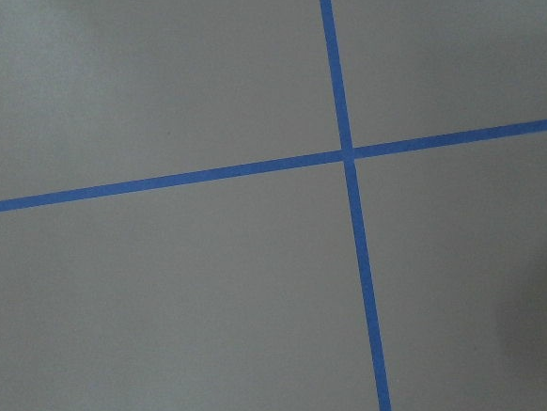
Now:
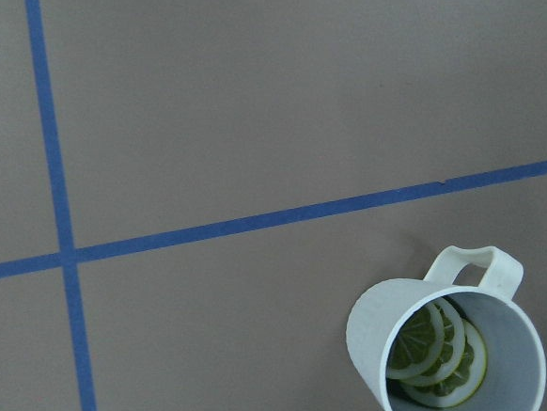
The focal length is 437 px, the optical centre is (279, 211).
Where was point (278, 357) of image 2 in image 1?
[509, 240]
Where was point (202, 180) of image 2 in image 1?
[451, 98]
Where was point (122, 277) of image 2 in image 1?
[386, 172]
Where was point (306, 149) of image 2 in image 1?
[538, 75]
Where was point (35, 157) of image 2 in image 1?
[321, 77]
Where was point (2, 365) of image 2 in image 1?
[295, 232]
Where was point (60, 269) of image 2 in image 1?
[342, 162]
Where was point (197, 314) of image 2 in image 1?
[445, 203]
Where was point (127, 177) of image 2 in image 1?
[391, 94]
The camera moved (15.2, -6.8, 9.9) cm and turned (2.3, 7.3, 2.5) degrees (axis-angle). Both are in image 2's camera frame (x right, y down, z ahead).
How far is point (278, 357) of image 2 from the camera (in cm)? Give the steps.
Match in image 1: (509, 240)
Lens distortion: small
Without the rotation = (509, 240) rotated by (-2.3, -7.3, -2.5) degrees = (444, 247)
Shift in x = 444 - 278 = 166 px
Pixels from centre = 444 - 279 = 165 px
Depth = (focal length * move right - pixels from centre * move ahead) / shift = (437 * 15.2 - 165 * 9.9) / 166 = (6642.4 - 1633.5) / 166 = 5008.9 / 166 = 30.2 cm
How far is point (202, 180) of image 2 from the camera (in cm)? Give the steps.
Match in image 1: (451, 98)
Lens distortion: small
Without the rotation = (451, 98) rotated by (-2.3, -7.3, -2.5) degrees = (384, 115)
Shift in x = 384 - 202 = 182 px
Pixels from centre = 384 - 279 = 105 px
Depth = (focal length * move right - pixels from centre * move ahead) / shift = (437 * 15.2 - 105 * 9.9) / 182 = (6642.4 - 1039.5) / 182 = 5602.9 / 182 = 30.8 cm
